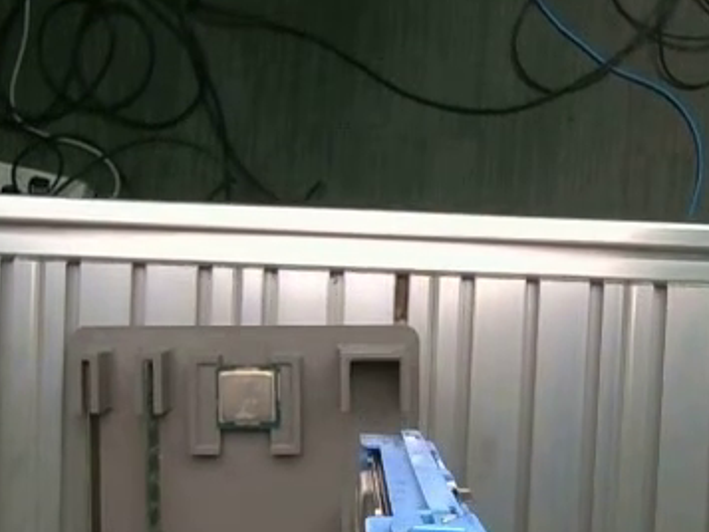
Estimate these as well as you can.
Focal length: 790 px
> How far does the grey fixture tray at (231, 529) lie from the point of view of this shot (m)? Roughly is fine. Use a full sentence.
Seen from the camera, the grey fixture tray at (231, 529) lies at a depth of 0.5m.
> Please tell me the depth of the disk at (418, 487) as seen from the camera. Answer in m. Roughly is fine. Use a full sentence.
The camera sees the disk at (418, 487) at a depth of 0.2m.
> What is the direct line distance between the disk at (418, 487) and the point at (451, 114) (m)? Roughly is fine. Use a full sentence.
The distance separating the disk at (418, 487) and the point at (451, 114) is roughly 1.2m.
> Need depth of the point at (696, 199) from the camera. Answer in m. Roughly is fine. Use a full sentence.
Measured from the camera, the point at (696, 199) is 1.3m away.
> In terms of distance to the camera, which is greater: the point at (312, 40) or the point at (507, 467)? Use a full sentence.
For the point at (312, 40) versus the point at (507, 467), the deeper object is the point at (312, 40).
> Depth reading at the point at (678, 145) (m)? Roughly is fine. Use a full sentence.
The distance from the camera to the point at (678, 145) comes out to 1.3m.
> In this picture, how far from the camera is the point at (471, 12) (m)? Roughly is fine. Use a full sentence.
The point at (471, 12) sits 1.3m from the camera.
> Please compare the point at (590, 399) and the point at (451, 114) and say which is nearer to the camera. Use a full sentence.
Between the point at (590, 399) and the point at (451, 114), the lens is nearest to the point at (590, 399).
